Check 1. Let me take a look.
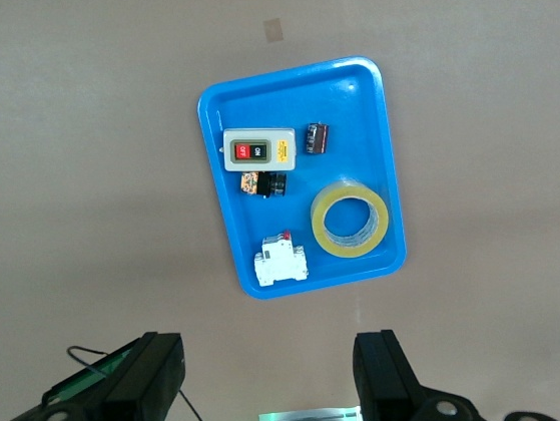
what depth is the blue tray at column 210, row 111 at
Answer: I'd estimate 55.4 cm.
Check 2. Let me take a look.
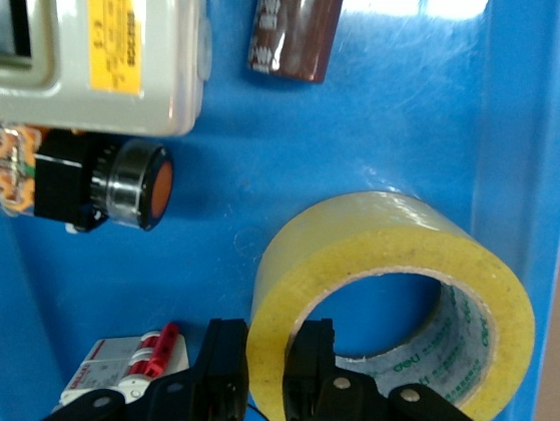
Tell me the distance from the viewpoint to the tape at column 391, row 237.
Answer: Roughly 12.5 cm from the viewpoint.
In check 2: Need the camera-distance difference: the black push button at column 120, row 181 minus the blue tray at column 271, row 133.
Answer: Just about -2.4 cm.
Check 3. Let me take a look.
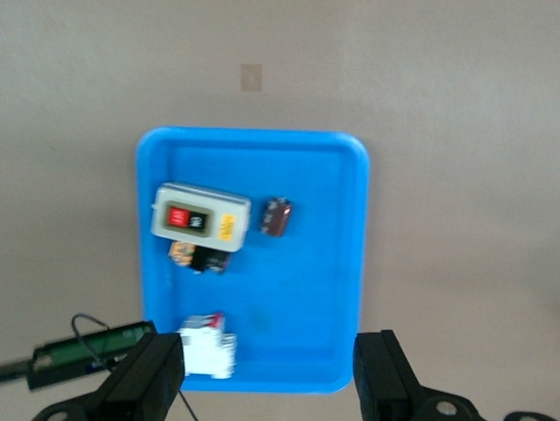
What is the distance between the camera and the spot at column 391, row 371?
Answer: Its depth is about 11.6 cm.
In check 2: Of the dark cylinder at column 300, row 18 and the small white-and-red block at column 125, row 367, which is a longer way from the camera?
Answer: Looks like the small white-and-red block.
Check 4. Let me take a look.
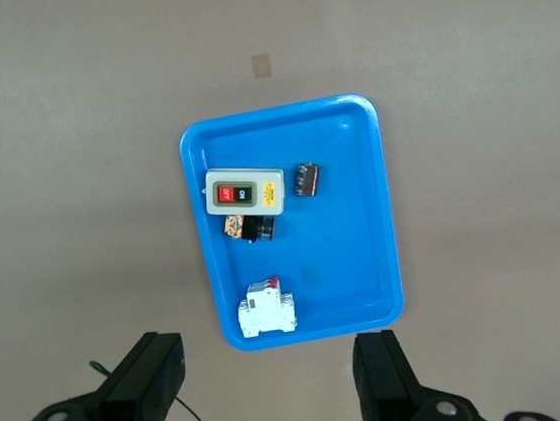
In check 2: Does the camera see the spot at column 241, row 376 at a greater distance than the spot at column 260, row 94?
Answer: no
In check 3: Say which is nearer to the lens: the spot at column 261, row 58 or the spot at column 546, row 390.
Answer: The spot at column 261, row 58 is nearer.
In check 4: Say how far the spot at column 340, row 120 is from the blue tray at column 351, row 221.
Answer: Estimated: 14.3 cm.
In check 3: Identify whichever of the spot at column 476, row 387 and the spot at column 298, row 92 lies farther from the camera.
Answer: It would be the spot at column 476, row 387.
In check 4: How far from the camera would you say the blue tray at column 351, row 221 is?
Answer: 55.5 cm.
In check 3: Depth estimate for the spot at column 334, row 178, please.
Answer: Roughly 46.6 cm from the viewpoint.
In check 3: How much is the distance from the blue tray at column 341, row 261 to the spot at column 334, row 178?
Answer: Somewhere around 10.4 cm.
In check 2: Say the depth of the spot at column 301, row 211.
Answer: Roughly 18.0 cm.
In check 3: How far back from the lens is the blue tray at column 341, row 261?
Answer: About 48.6 cm from the camera.
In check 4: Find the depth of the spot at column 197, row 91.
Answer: 52.4 cm.
